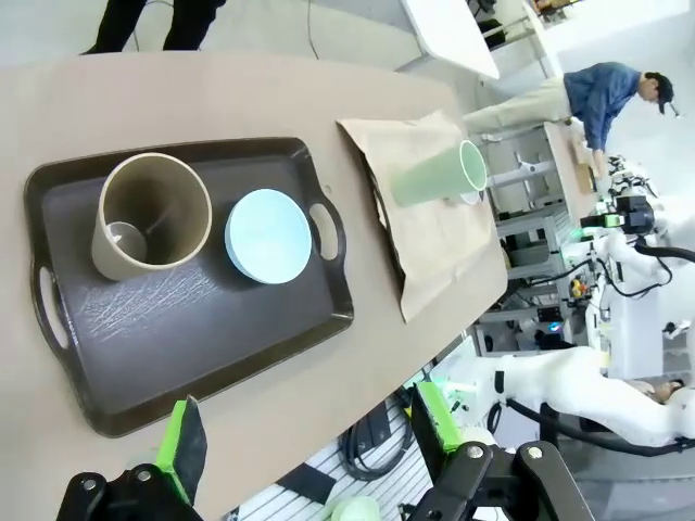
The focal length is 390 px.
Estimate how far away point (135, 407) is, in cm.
36.5
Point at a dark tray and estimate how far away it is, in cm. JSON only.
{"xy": [155, 339], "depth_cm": 39.4}
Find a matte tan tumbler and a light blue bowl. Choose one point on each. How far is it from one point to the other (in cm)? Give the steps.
Matte tan tumbler: at (155, 208), depth ≈ 34.4 cm
Light blue bowl: at (266, 230), depth ≈ 45.3 cm
Difference across the image ≈ 9.0 cm
Depth difference = 45.3 − 34.4 = 10.9 cm
Straight-line distance = √(difference across the image² + depth difference²) = √(9.0² + 10.9²) = 14.1 cm
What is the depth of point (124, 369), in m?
0.366
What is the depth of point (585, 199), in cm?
217.7
